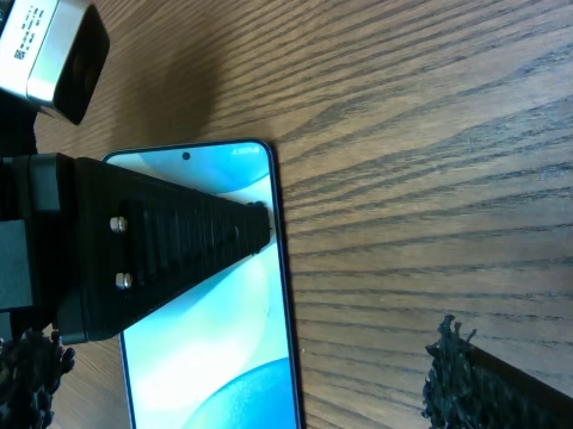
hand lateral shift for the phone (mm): 19 to the left
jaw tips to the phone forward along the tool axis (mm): 64
